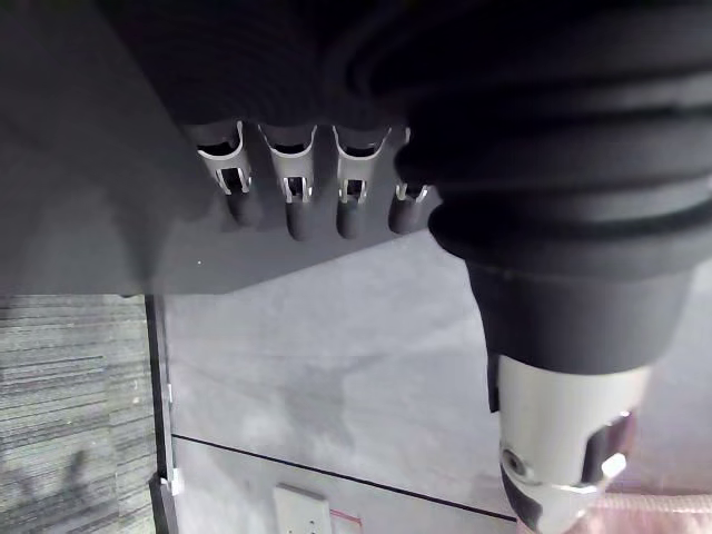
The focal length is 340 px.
[request] What's the z-distance of point (176,108) from the camera? Answer in a sentence.
[reply] The z-distance from the camera to point (176,108) is 8.2 centimeters.
[request] How far from point (218,167) is point (109,57)? Answer in a sentence.
[reply] Measured in 3D, the distance from point (109,57) to point (218,167) is 4.5 centimeters.
[request] What distance is point (549,366) from the camera at? Answer in a sentence.
[reply] The distance between the lens and point (549,366) is 7.1 centimeters.
[request] Checking: how far is point (109,57) from my camera right now? Answer in a sentence.
[reply] Measured from the camera, point (109,57) is 7.6 centimeters away.
[request] Estimate the camera's range to point (169,51). Answer in a sentence.
[reply] The camera's distance to point (169,51) comes out to 6.7 centimeters.
